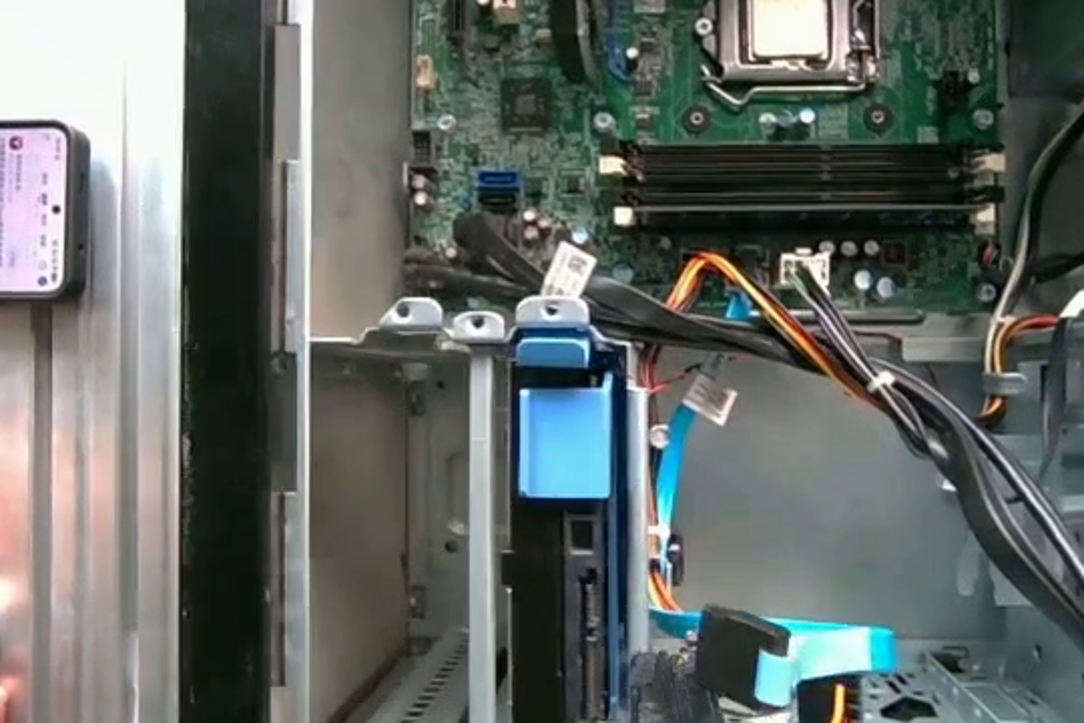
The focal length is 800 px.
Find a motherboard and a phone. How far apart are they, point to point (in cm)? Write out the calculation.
Motherboard: pixel (665, 73), depth ≈ 33.1 cm
Phone: pixel (35, 163), depth ≈ 34.3 cm
Gap across the image ≈ 27.6 cm
Depth gap = 34.3 - 33.1 = 1.2 cm
Straight-line distance = √(gap across the image² + depth gap²) = √(27.6² + 1.2²) = 27.6 cm
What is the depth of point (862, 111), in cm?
32.8
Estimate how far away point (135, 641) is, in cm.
35.1
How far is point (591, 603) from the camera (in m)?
0.193
